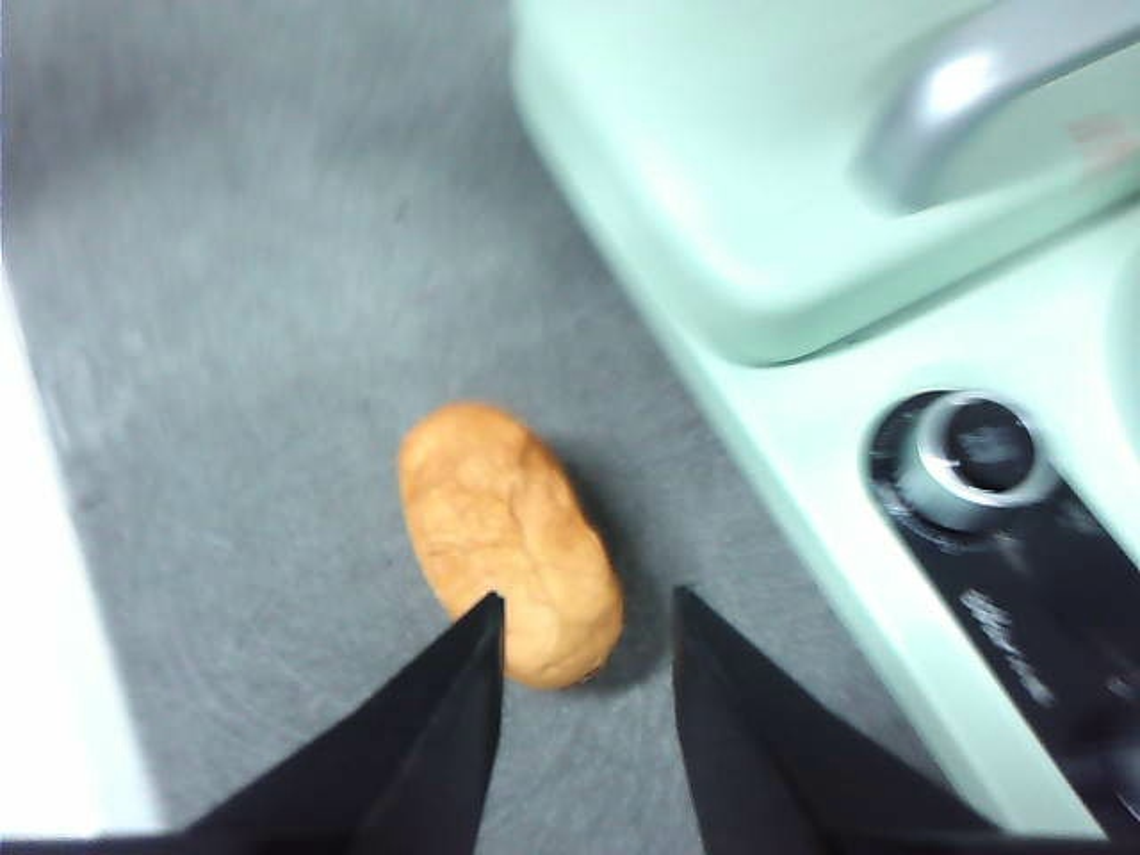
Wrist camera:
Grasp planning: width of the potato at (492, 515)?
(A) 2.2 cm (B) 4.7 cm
(B)
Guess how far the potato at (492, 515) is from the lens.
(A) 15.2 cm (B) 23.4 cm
(B)
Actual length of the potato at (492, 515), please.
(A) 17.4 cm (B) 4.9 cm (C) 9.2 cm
(C)
